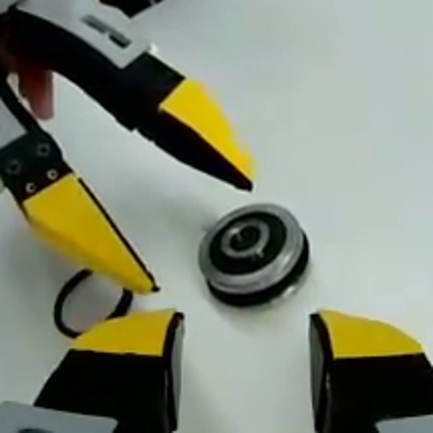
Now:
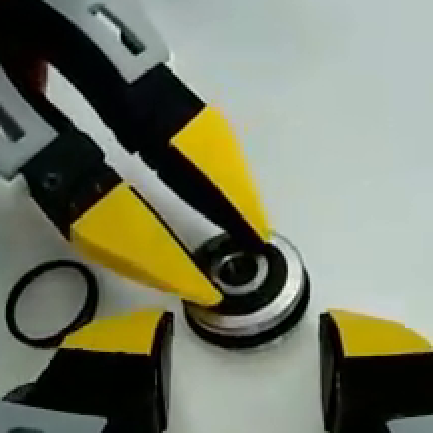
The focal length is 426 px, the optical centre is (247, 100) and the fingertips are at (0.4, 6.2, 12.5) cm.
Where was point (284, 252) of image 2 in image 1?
[283, 220]
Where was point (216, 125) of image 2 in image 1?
[198, 92]
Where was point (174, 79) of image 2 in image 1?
[157, 62]
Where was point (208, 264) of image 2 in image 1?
[217, 239]
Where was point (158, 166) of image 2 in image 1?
[154, 135]
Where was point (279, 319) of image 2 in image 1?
[282, 274]
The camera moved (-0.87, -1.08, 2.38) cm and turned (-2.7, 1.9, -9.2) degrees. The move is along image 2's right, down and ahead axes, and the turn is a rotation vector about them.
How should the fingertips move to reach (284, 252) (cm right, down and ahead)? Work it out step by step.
Same point in image 1: (283, 220)
Lens distortion: small
With the camera's turn undone = (283, 220) rotated by (2.7, -1.9, 9.2) degrees = (251, 202)
Shift in y = 202 − 252 = -50 px
Pixels from centre = 202 − 100 = 102 px
Depth = (focal length × move down − pixels from centre × move ahead) / shift = (426 × (-1.08) − 102 × 2.38) / (-50) = (-460.08 − 242.76) / (-50) = -702.84 / (-50) = 14.1 cm
Right of the camera ≈ 1.3 cm
Down from the camera ≈ 5.3 cm
Offset = (right, down, depth) − fingertips = (1.3, 5.3, 14.1) − (0.4, 6.2, 12.5) = (0.9, -0.9, 1.6) cm
Would the fingertips close on that exact spot? no
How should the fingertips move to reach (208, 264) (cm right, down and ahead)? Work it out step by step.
Same point in image 1: (217, 239)
Lens distortion: noticeable, but triangulation still works here
With the camera's turn undone = (217, 239) rotated by (2.7, -1.9, 9.2) degrees = (183, 210)
Shift in y = 210 − 264 = -54 px
Pixels from centre = 210 − 100 = 110 px
Depth = (focal length × move down − pixels from centre × move ahead) / shift = (426 × (-1.08) − 110 × 2.38) / (-54) = (-460.08 − 261.8) / (-54) = -721.88 / (-54) = 13.4 cm
Right of the camera ≈ -1.3 cm
Down from the camera ≈ 5.5 cm
Offset = (right, down, depth) − fingertips = (-1.3, 5.5, 13.4) − (0.4, 6.2, 12.5) = (-1.7, -0.7, 0.9) cm
Would the fingertips close on that exact spot? maybe
